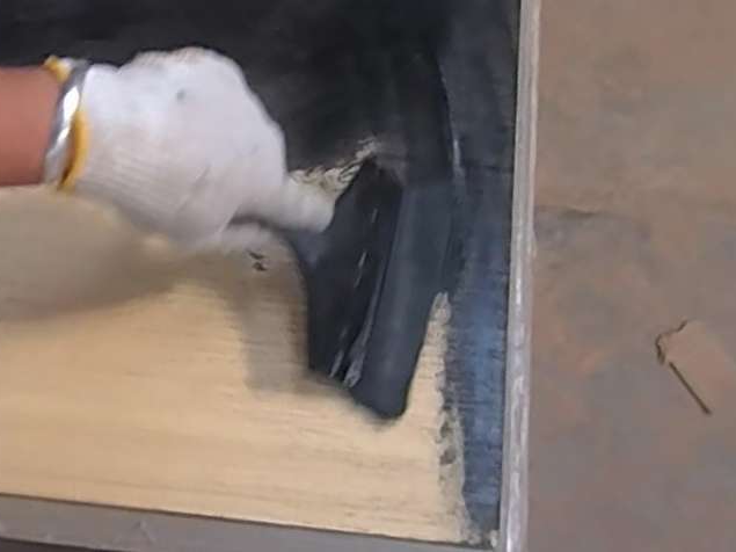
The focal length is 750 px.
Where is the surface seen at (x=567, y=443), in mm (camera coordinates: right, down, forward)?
(376, 315, 1400)

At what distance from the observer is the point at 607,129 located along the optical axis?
164.9 cm

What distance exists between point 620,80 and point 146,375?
1.470 metres

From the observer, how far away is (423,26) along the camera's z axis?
621 millimetres

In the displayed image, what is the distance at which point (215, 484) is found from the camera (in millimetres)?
485

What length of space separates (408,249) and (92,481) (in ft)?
0.862

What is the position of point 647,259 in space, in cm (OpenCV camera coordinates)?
(59.6, -3.6, 158.4)

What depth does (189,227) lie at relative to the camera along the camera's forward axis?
1.283 ft

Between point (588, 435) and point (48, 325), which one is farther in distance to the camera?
point (588, 435)

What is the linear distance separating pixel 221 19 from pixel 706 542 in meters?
1.205

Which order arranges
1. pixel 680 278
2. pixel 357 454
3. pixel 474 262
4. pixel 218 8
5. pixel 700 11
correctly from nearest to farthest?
1. pixel 357 454
2. pixel 474 262
3. pixel 218 8
4. pixel 680 278
5. pixel 700 11

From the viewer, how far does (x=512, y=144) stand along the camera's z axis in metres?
0.582

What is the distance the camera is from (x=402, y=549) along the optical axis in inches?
18.98

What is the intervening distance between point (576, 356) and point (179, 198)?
47.98 inches

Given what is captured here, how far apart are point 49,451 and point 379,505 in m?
0.218

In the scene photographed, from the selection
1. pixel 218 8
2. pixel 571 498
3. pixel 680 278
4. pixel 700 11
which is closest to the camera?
pixel 218 8

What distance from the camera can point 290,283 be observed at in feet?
1.769

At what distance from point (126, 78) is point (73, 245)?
0.208m

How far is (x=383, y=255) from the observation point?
1.709 feet

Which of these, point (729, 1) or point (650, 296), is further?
point (729, 1)

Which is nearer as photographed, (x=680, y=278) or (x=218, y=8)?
(x=218, y=8)

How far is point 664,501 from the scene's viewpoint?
134.3 cm

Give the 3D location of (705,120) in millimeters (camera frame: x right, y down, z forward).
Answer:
(750, -346, 1647)
